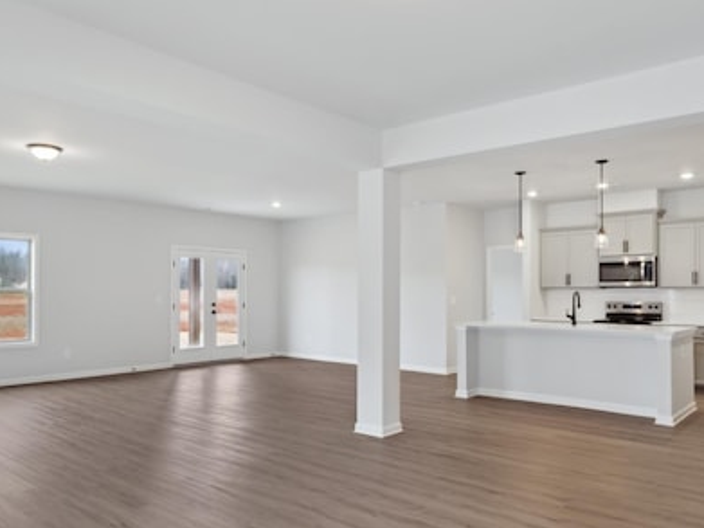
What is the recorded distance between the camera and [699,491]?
3810mm

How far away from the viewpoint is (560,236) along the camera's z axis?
9147mm

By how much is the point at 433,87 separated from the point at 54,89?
247 centimetres

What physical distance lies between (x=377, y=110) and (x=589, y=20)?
1.87m

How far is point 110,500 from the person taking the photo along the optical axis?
11.8ft

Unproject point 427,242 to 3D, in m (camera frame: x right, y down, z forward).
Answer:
(1.23, -0.34, 9.52)

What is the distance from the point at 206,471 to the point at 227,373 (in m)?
5.11

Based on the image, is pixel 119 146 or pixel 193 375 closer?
pixel 119 146

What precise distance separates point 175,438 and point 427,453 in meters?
2.27

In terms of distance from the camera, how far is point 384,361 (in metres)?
5.22

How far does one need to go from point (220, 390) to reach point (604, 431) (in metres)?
4.74

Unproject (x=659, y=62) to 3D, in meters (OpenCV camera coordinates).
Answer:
(1.96, -1.28, 3.80)

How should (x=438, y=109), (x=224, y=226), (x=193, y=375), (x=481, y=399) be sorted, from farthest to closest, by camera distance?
(x=224, y=226) → (x=193, y=375) → (x=481, y=399) → (x=438, y=109)

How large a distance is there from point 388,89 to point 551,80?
1.13 metres

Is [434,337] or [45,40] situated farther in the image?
[434,337]

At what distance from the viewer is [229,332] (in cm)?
1098

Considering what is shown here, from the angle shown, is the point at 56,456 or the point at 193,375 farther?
the point at 193,375

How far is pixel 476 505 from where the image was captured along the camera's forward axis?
11.6ft

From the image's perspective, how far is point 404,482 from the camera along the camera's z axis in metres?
3.96

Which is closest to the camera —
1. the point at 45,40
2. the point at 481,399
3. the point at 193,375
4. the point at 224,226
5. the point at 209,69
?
the point at 45,40

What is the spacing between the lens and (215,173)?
7178mm

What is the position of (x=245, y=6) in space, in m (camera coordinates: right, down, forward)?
(-0.55, -1.33, 3.08)

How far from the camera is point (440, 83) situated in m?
4.19
